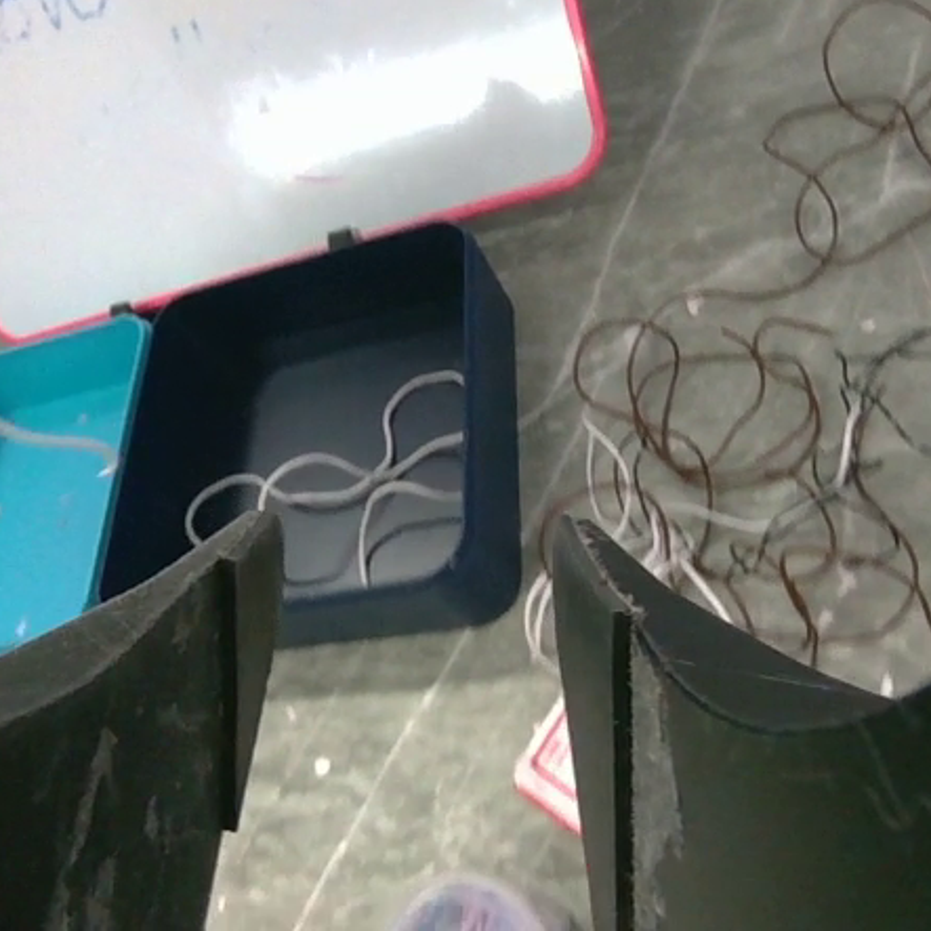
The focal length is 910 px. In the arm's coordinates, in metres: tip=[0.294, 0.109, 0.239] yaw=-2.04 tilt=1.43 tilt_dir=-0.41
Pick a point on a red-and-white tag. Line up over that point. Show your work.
Red-and-white tag: at (543, 768)
Where the gripper would land: (681, 781)
Offset right in the picture ≈ -0.047 m
Offset up in the picture ≈ 0.005 m
Picture right, in the arm's axes = (cos(yaw), sin(yaw)) = (cos(-2.04), sin(-2.04)) = (-0.452, -0.892)
Picture up, in the arm's axes = (-sin(yaw), cos(yaw)) = (0.892, -0.452)
Move = offset right * picture right + offset up * picture up = -0.047 * (-0.452, -0.892) + 0.005 * (0.892, -0.452) = (0.026, 0.040) m
Goal = tip + move = (0.294, 0.109) + (0.026, 0.040) = (0.320, 0.149) m
Length of the move = sqrt(0.026^2 + 0.040^2) = 0.048 m
Lined up before moving (within 0.02 m)? 0.048 >= 0.02, so no
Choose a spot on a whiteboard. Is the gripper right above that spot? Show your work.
Whiteboard: at (215, 91)
Where the gripper would land: (681, 781)
Offset right in the picture ≈ -0.190 m
Offset up in the picture ≈ 0.352 m
Picture right, in the arm's axes = (cos(yaw), sin(yaw)) = (cos(-2.04), sin(-2.04)) = (-0.452, -0.892)
Picture up, in the arm's axes = (-sin(yaw), cos(yaw)) = (0.892, -0.452)
Move = offset right * picture right + offset up * picture up = -0.190 * (-0.452, -0.892) + 0.352 * (0.892, -0.452) = (0.400, 0.010) m
Goal = tip + move = (0.294, 0.109) + (0.400, 0.010) = (0.694, 0.119) m
Length of the move = sqrt(0.400^2 + 0.010^2) = 0.400 m
Lined up (within 0.02 m)? 0.400 >= 0.02, so no
